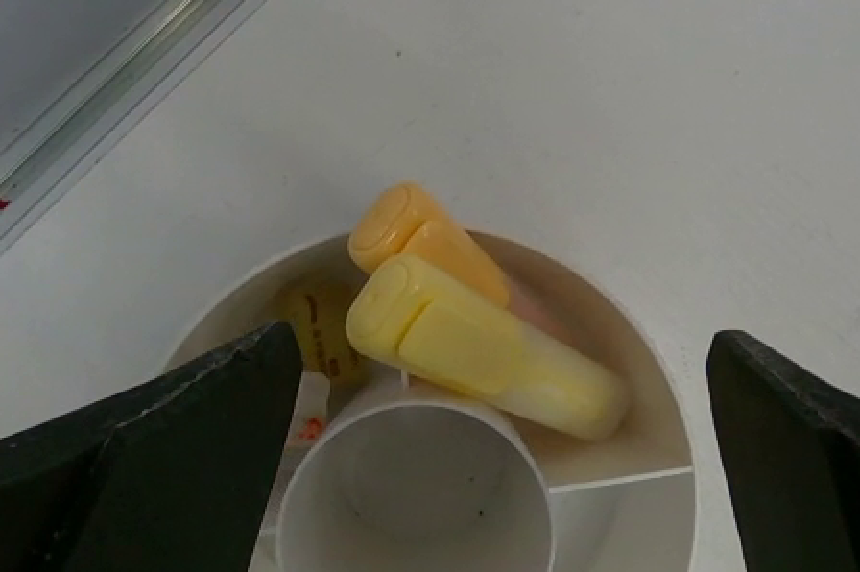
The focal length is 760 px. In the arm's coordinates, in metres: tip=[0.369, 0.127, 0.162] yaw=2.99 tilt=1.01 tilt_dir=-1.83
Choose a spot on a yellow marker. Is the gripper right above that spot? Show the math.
Yellow marker: pixel (486, 350)
Where the gripper would land: (485, 345)
Gap right in the picture ≈ 0.001 m
Gap up in the picture ≈ -0.001 m
Picture right, in the arm's axes = (cos(yaw), sin(yaw)) = (cos(2.99), sin(2.99)) = (-0.989, 0.151)
Picture up, in the arm's axes = (-sin(yaw), cos(yaw)) = (-0.151, -0.989)
Move = gap right · picture right + gap up · picture up = 0.001 · (-0.989, 0.151) + (-0.001) · (-0.151, -0.989) = (-0.001, 0.001) m
New position = tip + move = (0.369, 0.127) + (-0.001, 0.001) = (0.368, 0.128) m
Distance to move = √((-0.001)² + 0.001²) = 0.001 m
Lined up (within 0.02 m)? 0.001 < 0.02, so yes
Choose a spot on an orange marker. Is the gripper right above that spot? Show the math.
Orange marker: pixel (430, 235)
Where the gripper would land: (485, 345)
Gap right in the picture ≈ -0.013 m
Gap up in the picture ≈ 0.025 m
Picture right, in the arm's axes = (cos(yaw), sin(yaw)) = (cos(2.99), sin(2.99)) = (-0.989, 0.151)
Picture up, in the arm's axes = (-sin(yaw), cos(yaw)) = (-0.151, -0.989)
Move = gap right · picture right + gap up · picture up = -0.013 · (-0.989, 0.151) + 0.025 · (-0.151, -0.989) = (0.009, -0.027) m
New position = tip + move = (0.369, 0.127) + (0.009, -0.027) = (0.378, 0.100) m
Distance to move = √(0.009² + (-0.027)²) = 0.028 m
Lined up (within 0.02 m)? 0.028 ≥ 0.02, so no
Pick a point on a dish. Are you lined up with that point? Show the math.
Dish: pixel (590, 571)
Where the gripper would land: (485, 345)
Gap right in the picture ≈ 0.046 m
Gap up in the picture ≈ -0.075 m
Picture right, in the arm's axes = (cos(yaw), sin(yaw)) = (cos(2.99), sin(2.99)) = (-0.989, 0.151)
Picture up, in the arm's axes = (-sin(yaw), cos(yaw)) = (-0.151, -0.989)
Move = gap right · picture right + gap up · picture up = 0.046 · (-0.989, 0.151) + (-0.075) · (-0.151, -0.989) = (-0.034, 0.081) m
New position = tip + move = (0.369, 0.127) + (-0.034, 0.081) = (0.335, 0.208) m
Distance to move = √((-0.034)² + 0.081²) = 0.088 m
Lined up (within 0.02 m)? 0.088 ≥ 0.02, so no
